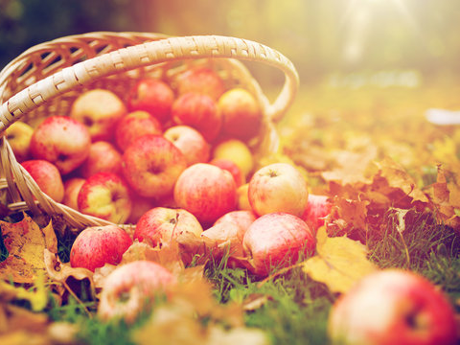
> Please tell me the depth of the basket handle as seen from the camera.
0.493 m
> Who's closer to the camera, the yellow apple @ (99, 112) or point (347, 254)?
point (347, 254)
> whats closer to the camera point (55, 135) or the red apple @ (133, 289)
the red apple @ (133, 289)
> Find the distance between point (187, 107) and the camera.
0.685 m
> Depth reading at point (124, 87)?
0.777 m
